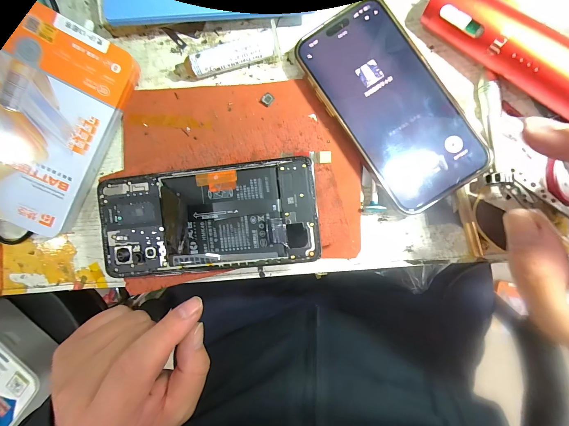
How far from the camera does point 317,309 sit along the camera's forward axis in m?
0.32

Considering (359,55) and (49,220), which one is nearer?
(359,55)

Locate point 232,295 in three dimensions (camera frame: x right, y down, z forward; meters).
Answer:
(-0.081, 0.128, 0.407)

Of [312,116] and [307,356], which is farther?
[307,356]

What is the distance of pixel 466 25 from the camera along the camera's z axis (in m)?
0.18

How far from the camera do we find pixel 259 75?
227mm

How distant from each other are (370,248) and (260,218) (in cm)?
9.8

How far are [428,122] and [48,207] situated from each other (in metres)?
0.31

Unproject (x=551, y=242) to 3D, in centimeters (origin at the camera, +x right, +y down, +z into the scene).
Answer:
(12.9, 1.4, 12.7)

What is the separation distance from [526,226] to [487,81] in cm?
13.5

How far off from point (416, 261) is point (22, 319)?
0.75 m

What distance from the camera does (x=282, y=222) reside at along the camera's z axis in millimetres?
184

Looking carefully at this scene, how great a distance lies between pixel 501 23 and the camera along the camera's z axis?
17.6 centimetres

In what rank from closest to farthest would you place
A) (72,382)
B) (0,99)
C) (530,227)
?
(530,227) < (72,382) < (0,99)

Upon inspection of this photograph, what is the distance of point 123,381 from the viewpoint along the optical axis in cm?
14.6

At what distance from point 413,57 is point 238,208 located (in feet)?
0.57

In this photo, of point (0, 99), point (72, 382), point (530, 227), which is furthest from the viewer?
point (0, 99)

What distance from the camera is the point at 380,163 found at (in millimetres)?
199

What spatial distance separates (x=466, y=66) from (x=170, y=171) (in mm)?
250

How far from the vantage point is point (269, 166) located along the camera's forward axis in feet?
0.61

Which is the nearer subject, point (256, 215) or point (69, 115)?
point (256, 215)

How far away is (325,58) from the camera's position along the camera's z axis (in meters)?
0.20

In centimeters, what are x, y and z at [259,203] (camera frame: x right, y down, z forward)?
(-1.8, -0.6, 18.6)
